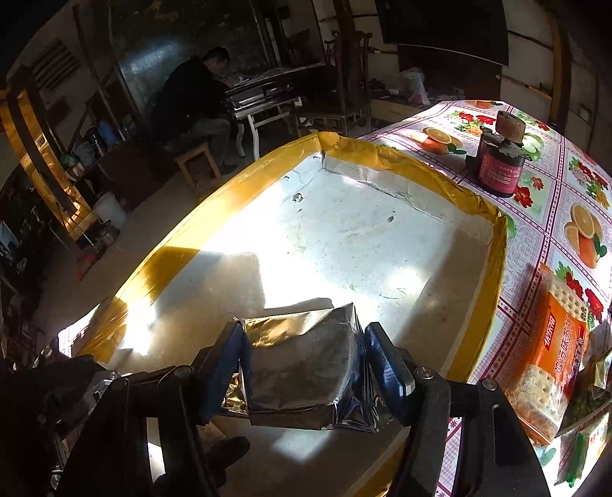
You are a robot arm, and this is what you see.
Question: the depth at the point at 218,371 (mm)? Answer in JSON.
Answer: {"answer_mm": 81}

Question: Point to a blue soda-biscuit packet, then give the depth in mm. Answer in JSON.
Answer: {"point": null, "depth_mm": null}

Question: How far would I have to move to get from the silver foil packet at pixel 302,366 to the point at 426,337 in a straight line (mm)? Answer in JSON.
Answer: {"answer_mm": 78}

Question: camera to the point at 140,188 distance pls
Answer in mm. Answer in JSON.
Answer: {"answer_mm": 2059}

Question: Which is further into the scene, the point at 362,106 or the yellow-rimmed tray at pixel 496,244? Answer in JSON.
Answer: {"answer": "point at 362,106"}

